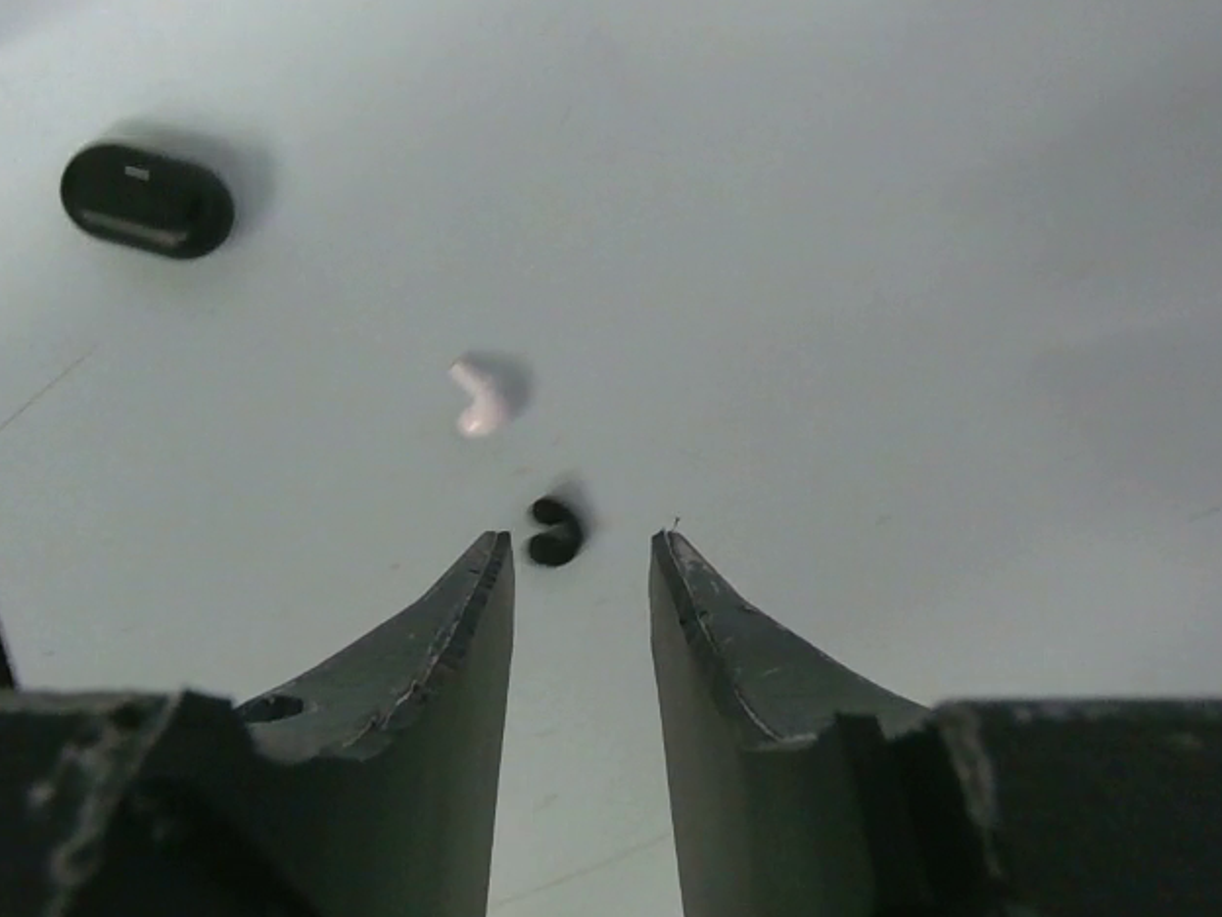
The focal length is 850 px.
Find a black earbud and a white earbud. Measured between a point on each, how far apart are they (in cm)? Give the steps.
Black earbud: pixel (551, 547), depth ≈ 32.0 cm
White earbud: pixel (488, 410), depth ≈ 32.3 cm
Difference across the image ≈ 5.7 cm
Depth difference = 32.3 − 32.0 = 0.3 cm
Distance = √(difference across the image² + depth difference²) = √(5.7² + 0.3²) = 5.7 cm
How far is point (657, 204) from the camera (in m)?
0.334
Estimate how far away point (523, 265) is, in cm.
33.4
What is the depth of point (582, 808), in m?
0.323
